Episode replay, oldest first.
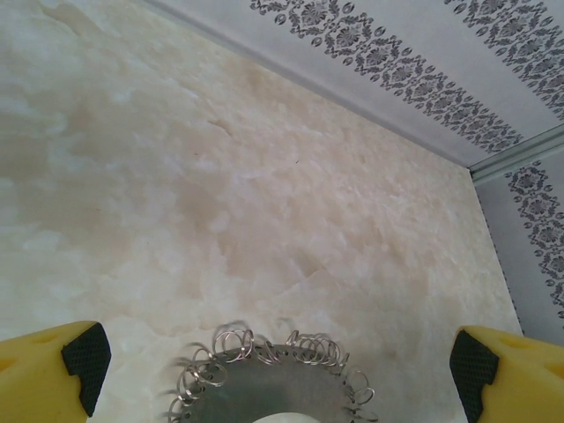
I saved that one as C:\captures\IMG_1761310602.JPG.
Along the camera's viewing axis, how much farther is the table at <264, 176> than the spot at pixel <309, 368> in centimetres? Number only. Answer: 5.5
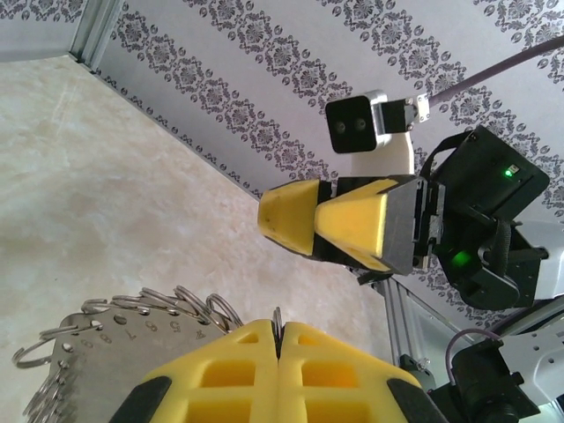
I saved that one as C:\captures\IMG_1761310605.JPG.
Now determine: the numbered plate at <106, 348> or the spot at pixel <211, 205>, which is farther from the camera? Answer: spot at pixel <211, 205>
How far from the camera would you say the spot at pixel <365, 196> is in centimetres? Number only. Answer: 18.9
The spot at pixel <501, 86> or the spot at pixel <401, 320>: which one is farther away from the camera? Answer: spot at pixel <401, 320>
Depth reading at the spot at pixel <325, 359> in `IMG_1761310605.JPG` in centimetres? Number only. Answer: 7.2
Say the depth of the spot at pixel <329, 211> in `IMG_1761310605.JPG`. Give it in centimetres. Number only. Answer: 19.0
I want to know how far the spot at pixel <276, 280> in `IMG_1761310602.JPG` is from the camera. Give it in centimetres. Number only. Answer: 32.5
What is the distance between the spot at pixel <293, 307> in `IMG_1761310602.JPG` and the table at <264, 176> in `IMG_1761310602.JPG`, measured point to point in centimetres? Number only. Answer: 13.6
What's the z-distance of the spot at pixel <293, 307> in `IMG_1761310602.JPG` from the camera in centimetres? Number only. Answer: 32.5
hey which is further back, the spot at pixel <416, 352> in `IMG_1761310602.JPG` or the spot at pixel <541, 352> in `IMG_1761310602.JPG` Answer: spot at pixel <416, 352> in `IMG_1761310602.JPG`
